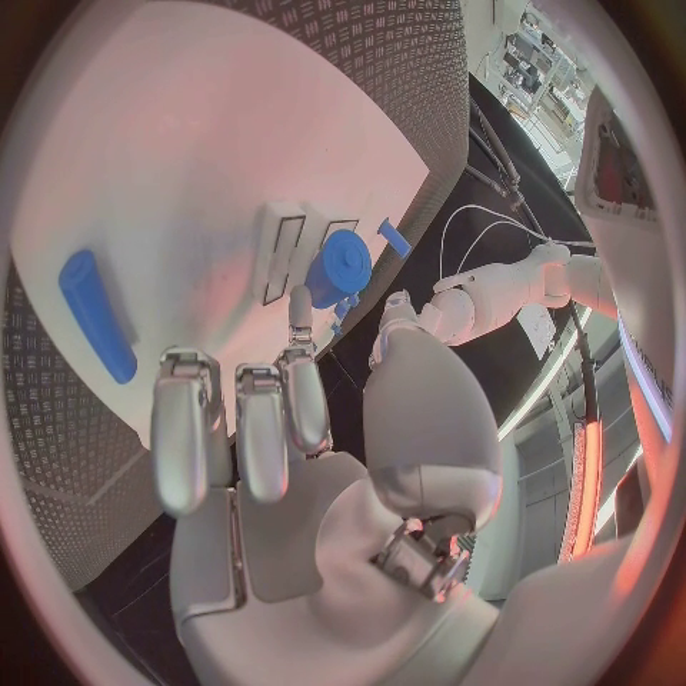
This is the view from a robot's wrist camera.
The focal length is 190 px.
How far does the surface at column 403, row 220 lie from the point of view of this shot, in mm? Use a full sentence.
Seen from the camera, the surface at column 403, row 220 lies at a depth of 308 mm.
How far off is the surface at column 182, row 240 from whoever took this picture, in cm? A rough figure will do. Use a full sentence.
The surface at column 182, row 240 sits 7 cm from the camera.
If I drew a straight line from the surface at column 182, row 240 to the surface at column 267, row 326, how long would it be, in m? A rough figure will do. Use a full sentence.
The vector from the surface at column 182, row 240 to the surface at column 267, row 326 has a length of 0.12 m.
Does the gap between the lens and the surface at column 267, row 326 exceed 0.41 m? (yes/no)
No
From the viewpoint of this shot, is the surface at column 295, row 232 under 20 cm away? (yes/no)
Yes
